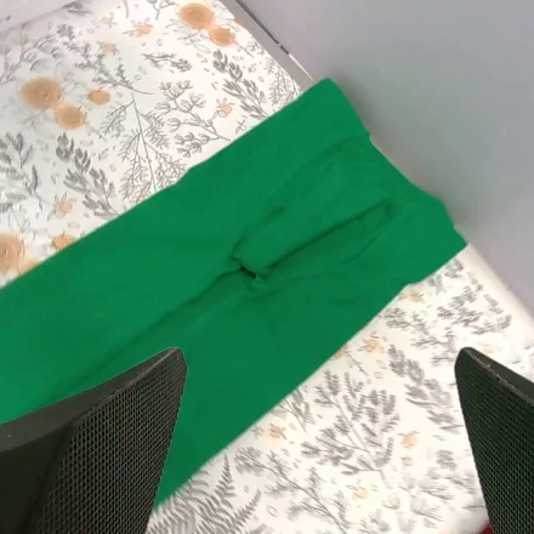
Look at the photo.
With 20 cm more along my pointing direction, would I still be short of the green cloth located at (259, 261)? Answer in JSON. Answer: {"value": true}
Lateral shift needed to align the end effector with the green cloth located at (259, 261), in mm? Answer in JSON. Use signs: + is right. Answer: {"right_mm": -62}
